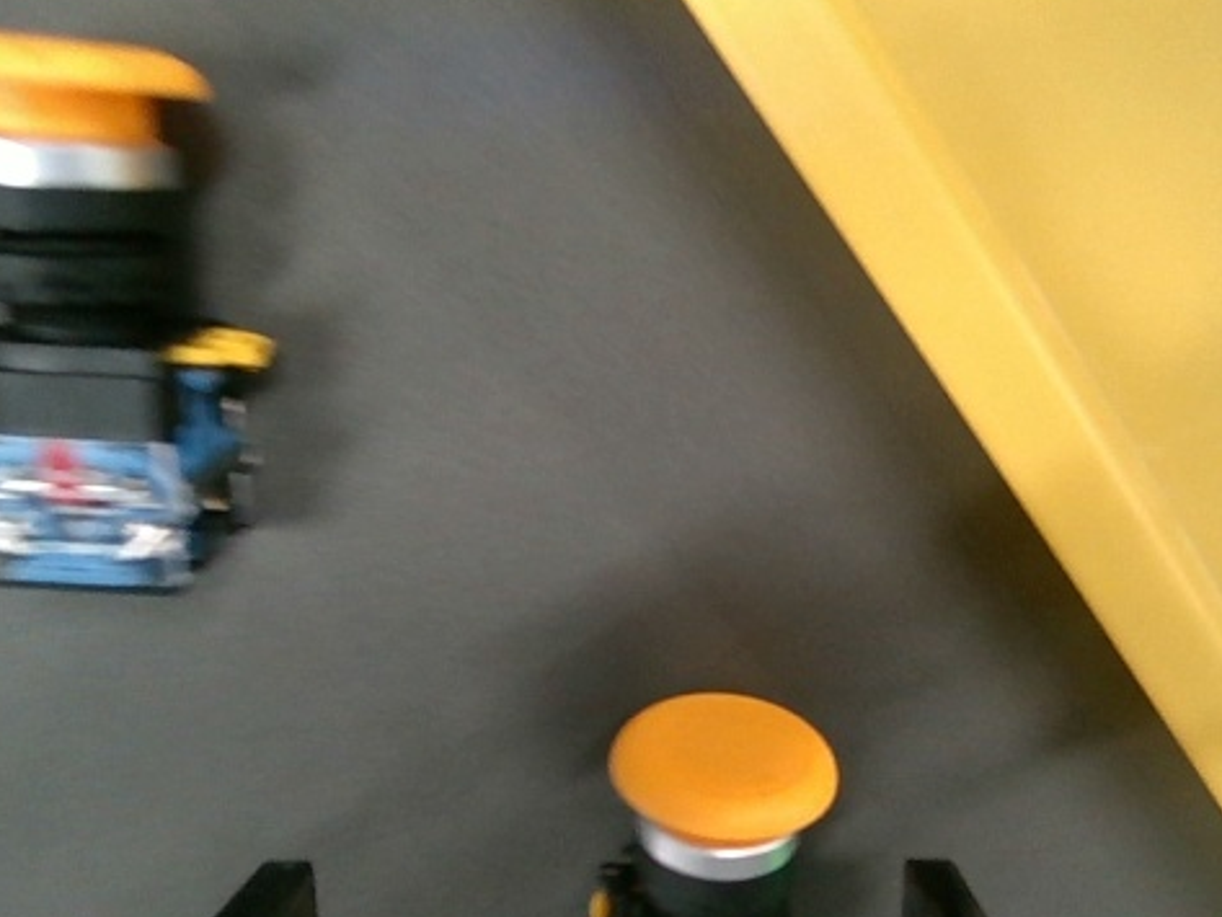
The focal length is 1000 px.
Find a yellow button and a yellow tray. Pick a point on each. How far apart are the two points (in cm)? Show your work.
Yellow button: pixel (727, 771), depth ≈ 16.7 cm
Yellow tray: pixel (1145, 166), depth ≈ 16.1 cm
Offset in the image plane ≈ 12.0 cm
Depth offset = 16.7 - 16.1 = 0.6 cm
Total distance = √(offset in the image plane² + depth offset²) = √(12.0² + 0.6²) = 12.0 cm
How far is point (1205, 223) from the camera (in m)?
0.16
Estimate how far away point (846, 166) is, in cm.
14.1
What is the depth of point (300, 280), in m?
0.16
